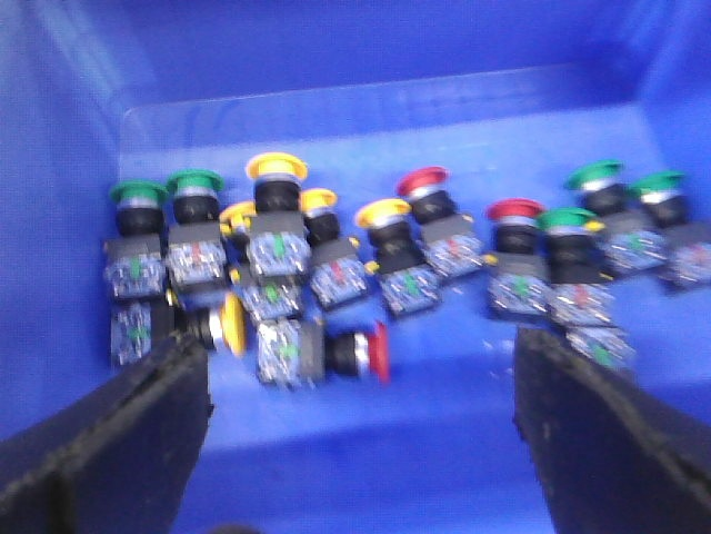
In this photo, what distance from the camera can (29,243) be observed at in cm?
26.5

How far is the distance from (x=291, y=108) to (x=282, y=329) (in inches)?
7.09

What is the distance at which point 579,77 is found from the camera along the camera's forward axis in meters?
0.44

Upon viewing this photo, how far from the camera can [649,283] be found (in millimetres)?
369

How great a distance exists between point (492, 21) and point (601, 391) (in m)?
0.35

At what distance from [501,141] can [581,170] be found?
0.216ft

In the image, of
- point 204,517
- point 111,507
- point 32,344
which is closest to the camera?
point 111,507

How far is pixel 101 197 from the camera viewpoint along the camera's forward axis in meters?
0.35

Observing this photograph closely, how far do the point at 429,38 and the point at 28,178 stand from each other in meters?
0.27

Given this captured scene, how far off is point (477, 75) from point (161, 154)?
24.9 cm

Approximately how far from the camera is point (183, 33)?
0.36 meters

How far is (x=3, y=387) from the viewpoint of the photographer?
23.1cm

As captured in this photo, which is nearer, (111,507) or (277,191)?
(111,507)

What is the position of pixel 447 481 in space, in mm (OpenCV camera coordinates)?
(53, 139, 324)

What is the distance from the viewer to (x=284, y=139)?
0.41 meters

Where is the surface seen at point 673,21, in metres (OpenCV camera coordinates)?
(0.215, -0.151, 0.375)

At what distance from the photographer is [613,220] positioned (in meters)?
0.36

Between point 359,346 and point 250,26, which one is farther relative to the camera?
point 250,26

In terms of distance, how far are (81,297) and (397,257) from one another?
18.6cm

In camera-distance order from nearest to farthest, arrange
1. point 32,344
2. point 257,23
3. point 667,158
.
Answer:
1. point 32,344
2. point 257,23
3. point 667,158

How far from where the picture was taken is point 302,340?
324 mm

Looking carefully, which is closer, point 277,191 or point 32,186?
point 32,186

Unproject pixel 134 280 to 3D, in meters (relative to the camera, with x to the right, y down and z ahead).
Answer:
(-0.134, 0.022, 0.333)
